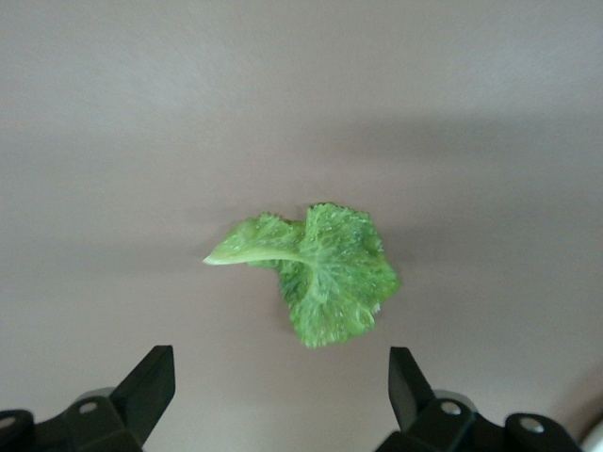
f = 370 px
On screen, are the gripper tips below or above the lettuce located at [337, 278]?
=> below
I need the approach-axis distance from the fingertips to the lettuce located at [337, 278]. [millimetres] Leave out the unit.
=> 168
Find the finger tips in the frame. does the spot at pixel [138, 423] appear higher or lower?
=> lower
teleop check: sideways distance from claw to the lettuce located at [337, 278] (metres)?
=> 0.040 right
